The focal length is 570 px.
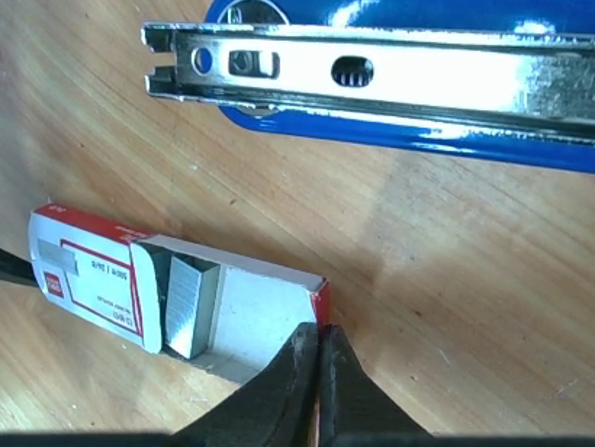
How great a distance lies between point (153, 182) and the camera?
194 millimetres

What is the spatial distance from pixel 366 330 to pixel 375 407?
0.07 m

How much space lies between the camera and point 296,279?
0.510 ft

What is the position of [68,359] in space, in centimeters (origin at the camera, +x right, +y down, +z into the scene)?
(-10.5, 6.3, 26.4)

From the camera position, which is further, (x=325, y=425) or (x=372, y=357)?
(x=372, y=357)

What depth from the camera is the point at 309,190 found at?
0.15 meters

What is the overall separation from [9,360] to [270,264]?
0.21 m

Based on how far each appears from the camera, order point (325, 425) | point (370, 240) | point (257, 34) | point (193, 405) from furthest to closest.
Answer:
1. point (193, 405)
2. point (370, 240)
3. point (257, 34)
4. point (325, 425)

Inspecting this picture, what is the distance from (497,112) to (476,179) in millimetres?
34

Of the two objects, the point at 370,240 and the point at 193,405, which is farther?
the point at 193,405

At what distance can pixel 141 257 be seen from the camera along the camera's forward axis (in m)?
0.18

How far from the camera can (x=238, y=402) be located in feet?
0.30

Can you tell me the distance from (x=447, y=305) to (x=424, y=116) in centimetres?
5.5

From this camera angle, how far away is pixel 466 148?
11.7 cm

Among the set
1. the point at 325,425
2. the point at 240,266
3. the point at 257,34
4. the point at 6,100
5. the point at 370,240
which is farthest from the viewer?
the point at 6,100

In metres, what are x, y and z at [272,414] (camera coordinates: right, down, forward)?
(-0.004, 0.029, 0.085)

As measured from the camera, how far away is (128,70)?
0.19 m

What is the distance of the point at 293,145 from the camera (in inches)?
6.06

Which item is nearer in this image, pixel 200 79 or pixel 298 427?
pixel 298 427

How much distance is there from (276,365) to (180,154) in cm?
9.3

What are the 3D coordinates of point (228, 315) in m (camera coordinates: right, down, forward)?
(-0.021, 0.029, 0.176)

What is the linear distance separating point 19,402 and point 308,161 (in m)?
0.25

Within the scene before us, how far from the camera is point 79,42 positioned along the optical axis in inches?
7.83
